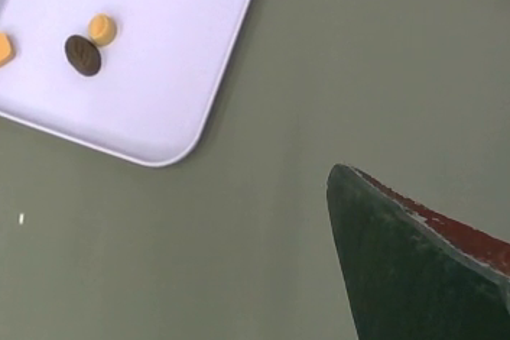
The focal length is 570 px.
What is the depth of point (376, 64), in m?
0.40
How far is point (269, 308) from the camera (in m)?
0.37
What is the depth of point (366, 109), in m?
0.39
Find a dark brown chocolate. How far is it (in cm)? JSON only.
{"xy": [83, 54], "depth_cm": 44.9}
